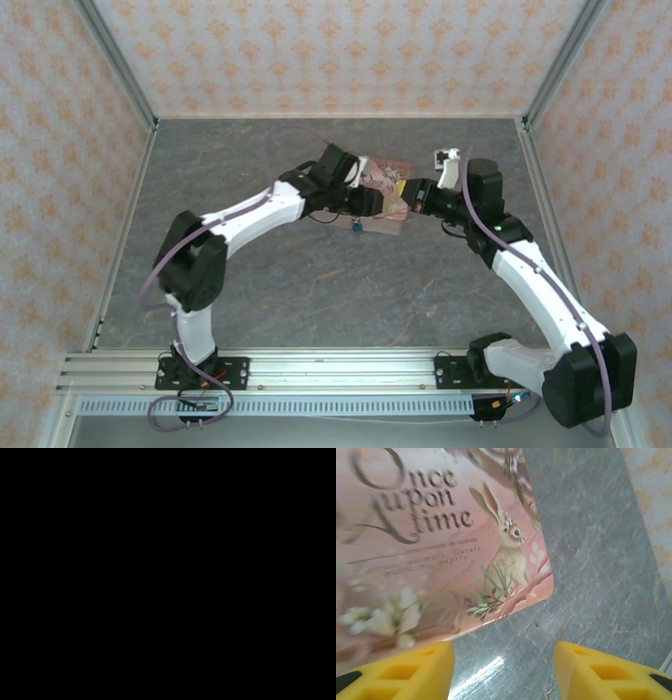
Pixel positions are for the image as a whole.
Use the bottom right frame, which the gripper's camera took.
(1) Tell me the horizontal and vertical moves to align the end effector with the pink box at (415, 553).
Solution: left by 5 cm, up by 3 cm
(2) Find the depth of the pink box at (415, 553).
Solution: around 12 cm
